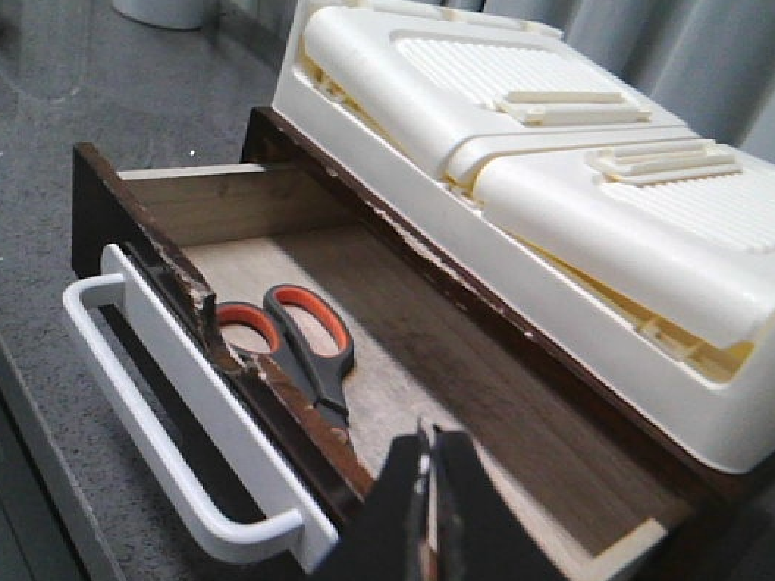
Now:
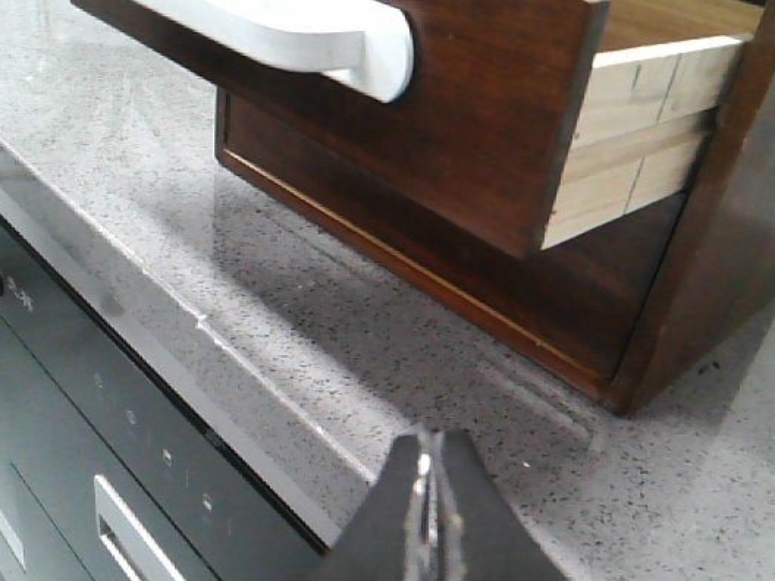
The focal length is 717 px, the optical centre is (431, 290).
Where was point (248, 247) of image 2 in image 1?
hidden
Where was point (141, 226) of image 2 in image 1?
[105, 469]
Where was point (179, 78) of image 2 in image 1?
hidden
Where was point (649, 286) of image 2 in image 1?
out of view
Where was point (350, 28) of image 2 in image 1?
[286, 528]
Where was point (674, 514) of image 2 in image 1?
out of view
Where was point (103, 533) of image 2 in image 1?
out of view
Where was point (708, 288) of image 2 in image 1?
out of view
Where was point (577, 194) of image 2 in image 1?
out of view
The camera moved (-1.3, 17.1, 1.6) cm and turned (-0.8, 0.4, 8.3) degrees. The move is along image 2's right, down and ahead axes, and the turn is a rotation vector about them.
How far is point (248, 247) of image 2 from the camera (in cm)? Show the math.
Same point in image 1: hidden, so can't triangulate
Estimated depth ≈ 43.2 cm
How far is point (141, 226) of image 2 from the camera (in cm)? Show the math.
Same point in image 1: (105, 469)
Lens distortion: small
With the camera's turn undone = (105, 469) rotated by (0.8, -0.4, -8.3) degrees = (129, 504)
Parallax in y = 504 − 226 = 278 px
Pixels from centre = 504 − 290 = 214 px
Depth = (focal length × move down − pixels from centre × move ahead) ÷ parallax = (717 × 17.1 − 214 × 1.6) ÷ 278 = (12260.7 − 342.4) ÷ 278 = 11918.3 ÷ 278 = 42.9 cm
